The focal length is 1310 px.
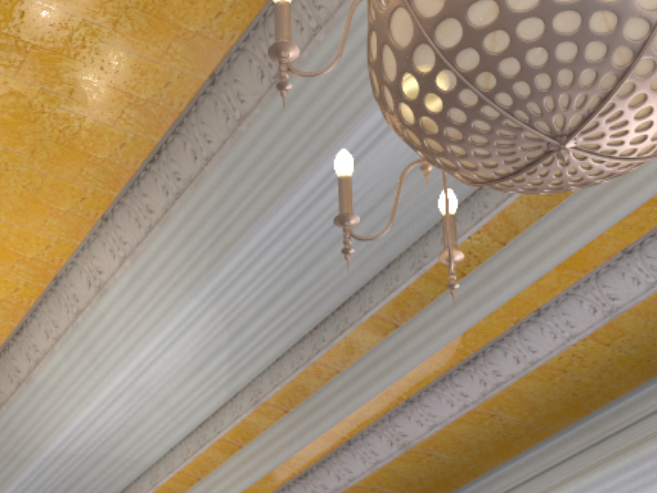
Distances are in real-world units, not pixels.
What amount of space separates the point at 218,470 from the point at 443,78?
436 cm

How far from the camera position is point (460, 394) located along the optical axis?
17.5ft

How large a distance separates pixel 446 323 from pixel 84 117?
1748 millimetres

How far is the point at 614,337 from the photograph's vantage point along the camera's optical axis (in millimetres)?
4892

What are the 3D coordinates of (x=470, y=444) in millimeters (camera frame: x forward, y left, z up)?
(5636, -616, -857)

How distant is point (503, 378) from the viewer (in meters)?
5.17

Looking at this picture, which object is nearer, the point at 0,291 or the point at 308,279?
the point at 308,279

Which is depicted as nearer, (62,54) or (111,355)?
(62,54)

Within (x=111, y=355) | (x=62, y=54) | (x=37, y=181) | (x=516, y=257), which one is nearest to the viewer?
(x=516, y=257)

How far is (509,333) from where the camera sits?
5021 millimetres

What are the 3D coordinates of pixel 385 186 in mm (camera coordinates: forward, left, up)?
(5155, -214, 217)

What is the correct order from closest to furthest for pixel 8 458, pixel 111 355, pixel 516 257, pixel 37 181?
pixel 516 257 < pixel 37 181 < pixel 111 355 < pixel 8 458

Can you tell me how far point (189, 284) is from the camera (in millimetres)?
5813

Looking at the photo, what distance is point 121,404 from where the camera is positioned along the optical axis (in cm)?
667

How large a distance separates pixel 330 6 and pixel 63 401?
9.54ft

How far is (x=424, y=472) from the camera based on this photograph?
19.3ft

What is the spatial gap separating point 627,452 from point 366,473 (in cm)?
144

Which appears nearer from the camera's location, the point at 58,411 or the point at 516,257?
the point at 516,257

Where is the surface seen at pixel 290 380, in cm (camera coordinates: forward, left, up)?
(578, 17, -59)

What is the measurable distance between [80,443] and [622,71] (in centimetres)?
522

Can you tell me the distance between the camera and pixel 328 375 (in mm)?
5699

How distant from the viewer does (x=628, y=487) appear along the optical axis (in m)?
4.80

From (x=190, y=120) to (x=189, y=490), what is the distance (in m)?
2.11
